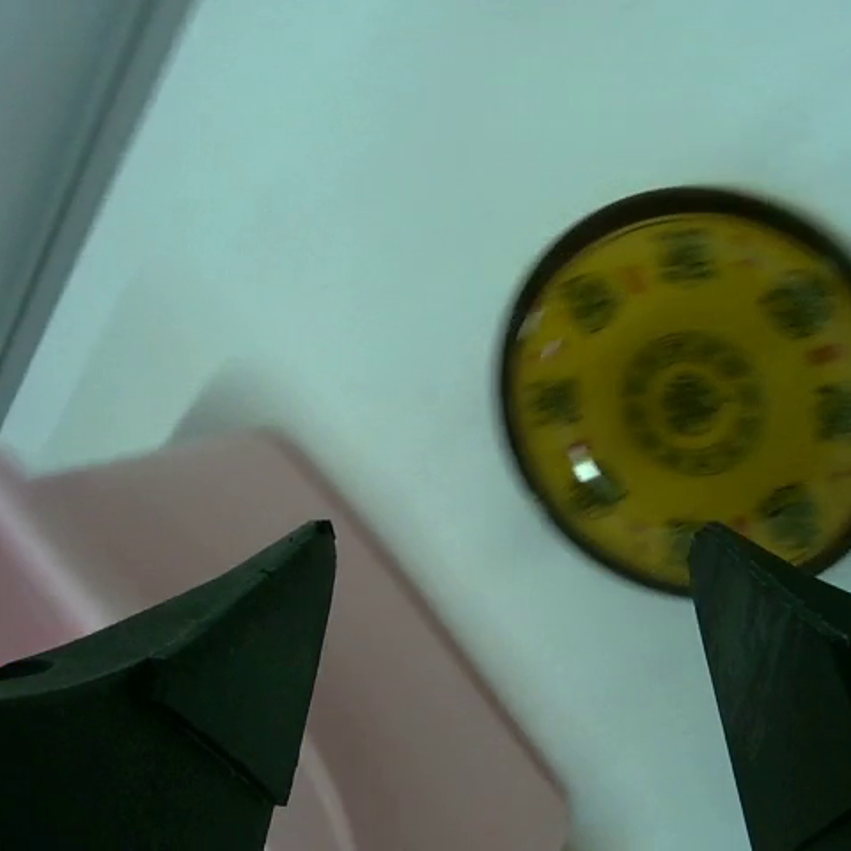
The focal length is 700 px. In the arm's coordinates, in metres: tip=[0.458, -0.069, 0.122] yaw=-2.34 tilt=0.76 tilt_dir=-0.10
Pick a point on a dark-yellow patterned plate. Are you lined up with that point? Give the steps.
Dark-yellow patterned plate: pixel (702, 371)
Spot straight below the gripper: (689, 408)
Error right in the image ~ 0.004 m
Error up in the image ~ 0.013 m
Image right, in the arm's axes = (cos(yaw), sin(yaw)) = (cos(-2.34), sin(-2.34)) = (-0.696, -0.718)
Image up, in the arm's axes = (-sin(yaw), cos(yaw)) = (0.718, -0.696)
Move = error right * image right + error up * image up = 0.004 * (-0.696, -0.718) + 0.013 * (0.718, -0.696) = (0.007, -0.012) m
New position = tip + move = (0.458, -0.069) + (0.007, -0.012) = (0.465, -0.081) m
Distance to move = sqrt(0.007**2 + (-0.012)**2) = 0.014 m
Lined up (within 0.02 m)? 0.014 < 0.02, so yes
